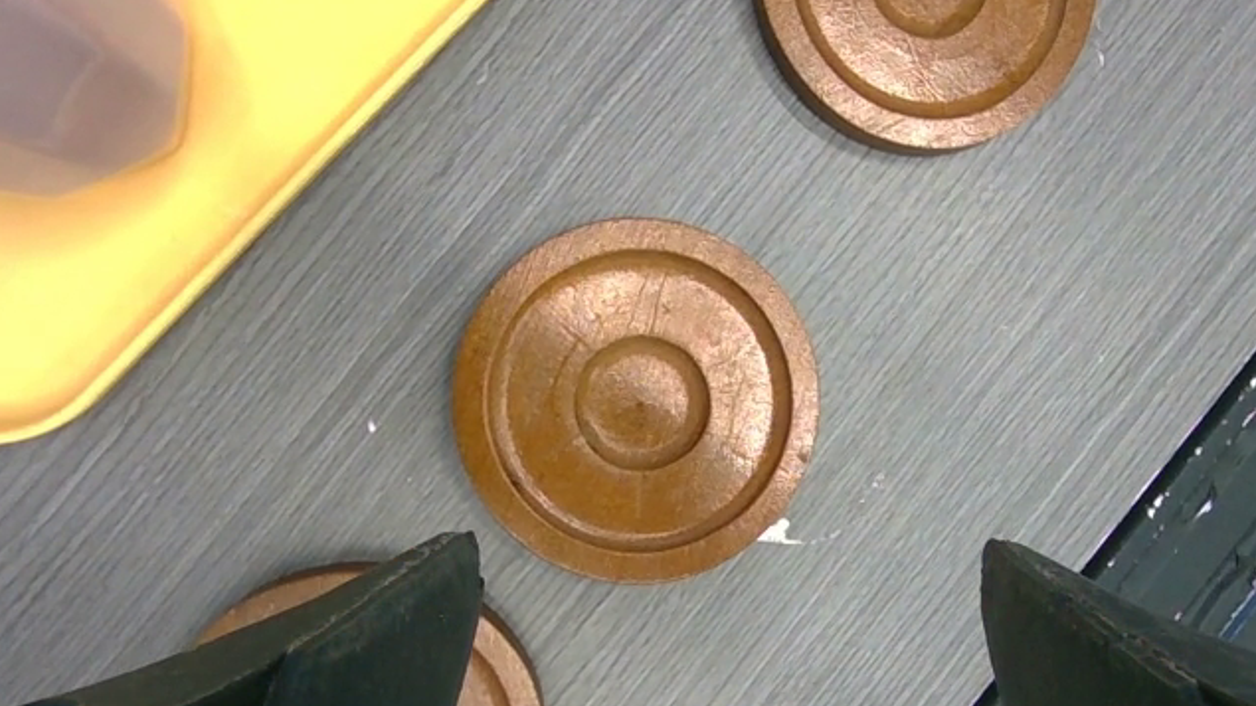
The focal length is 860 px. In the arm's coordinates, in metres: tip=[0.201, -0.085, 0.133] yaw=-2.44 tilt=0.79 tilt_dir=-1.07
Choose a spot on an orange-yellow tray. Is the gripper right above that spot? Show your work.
Orange-yellow tray: pixel (52, 283)
Spot straight below the gripper: (657, 474)
Error right in the picture ≈ -0.162 m
Error up in the picture ≈ 0.055 m
Picture right, in the arm's axes = (cos(yaw), sin(yaw)) = (cos(-2.44), sin(-2.44)) = (-0.764, -0.645)
Picture up, in the arm's axes = (-sin(yaw), cos(yaw)) = (0.645, -0.764)
Move = error right × picture right + error up × picture up = -0.162 × (-0.764, -0.645) + 0.055 × (0.645, -0.764) = (0.159, 0.062) m
New position = tip + move = (0.201, -0.085) + (0.159, 0.062) = (0.360, -0.023) m
Distance to move = √(0.159² + 0.062²) = 0.171 m
Lined up (within 0.02 m)? 0.171 ≥ 0.02, so no
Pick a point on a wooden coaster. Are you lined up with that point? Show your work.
Wooden coaster: pixel (633, 402)
Spot straight below the gripper: (657, 474)
Error right in the picture ≈ -0.008 m
Error up in the picture ≈ 0.022 m
Picture right, in the arm's axes = (cos(yaw), sin(yaw)) = (cos(-2.44), sin(-2.44)) = (-0.764, -0.645)
Picture up, in the arm's axes = (-sin(yaw), cos(yaw)) = (0.645, -0.764)
Move = error right × picture right + error up × picture up = -0.008 × (-0.764, -0.645) + 0.022 × (0.645, -0.764) = (0.020, -0.012) m
New position = tip + move = (0.201, -0.085) + (0.020, -0.012) = (0.221, -0.097) m
Distance to move = √(0.020² + (-0.012)²) = 0.023 m
Lined up (within 0.02 m)? 0.023 ≥ 0.02, so no
